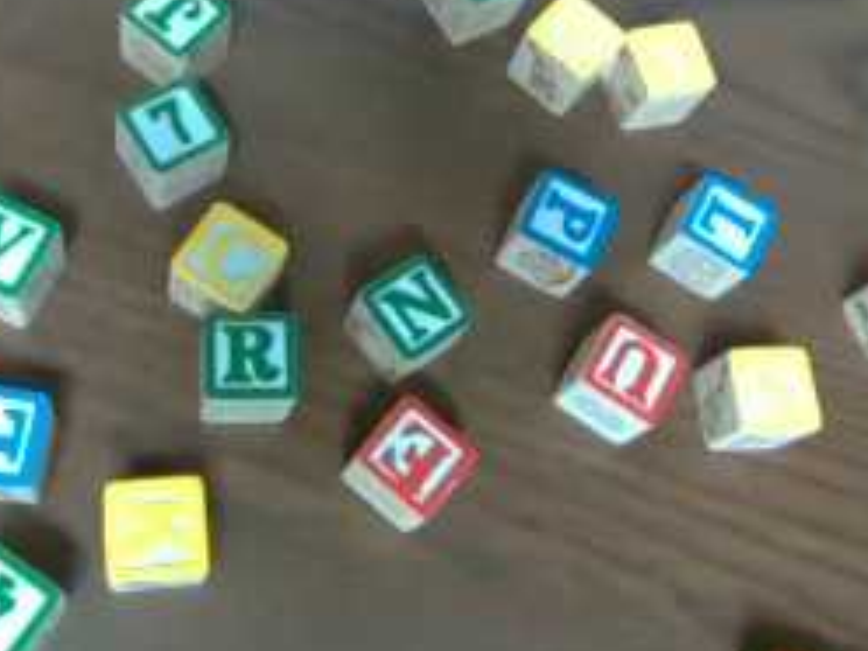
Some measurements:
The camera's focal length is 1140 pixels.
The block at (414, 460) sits 36.3 cm from the camera.
